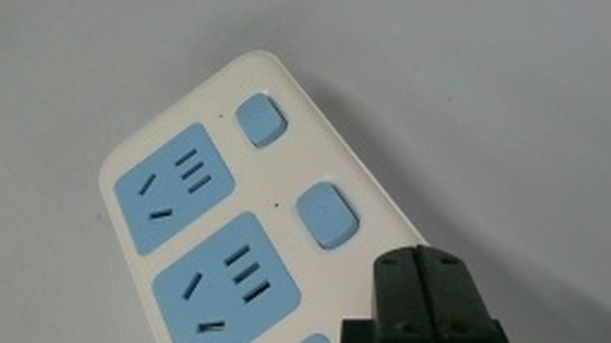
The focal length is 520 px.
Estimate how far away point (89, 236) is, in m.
0.198
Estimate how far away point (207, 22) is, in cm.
22.8
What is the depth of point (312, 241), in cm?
12.9
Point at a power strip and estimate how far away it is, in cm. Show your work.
Pixel: (257, 221)
Endpoints: (153, 330), (358, 164)
Apparent size = √((358 − 153)² + (330 − 164)²) = 264 px
Actual size ≈ 6.8 cm
Depth = focal length × actual size / apparent size = 520 × 6.8 / 264 = 13.4 cm
